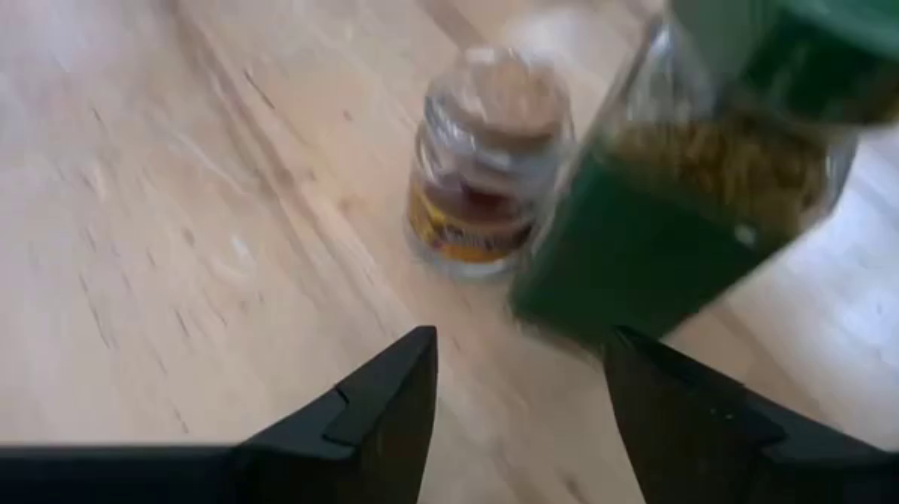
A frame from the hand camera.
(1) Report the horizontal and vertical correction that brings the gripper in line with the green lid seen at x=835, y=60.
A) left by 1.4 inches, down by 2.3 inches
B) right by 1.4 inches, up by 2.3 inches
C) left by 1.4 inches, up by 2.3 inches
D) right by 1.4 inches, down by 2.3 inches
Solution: B)
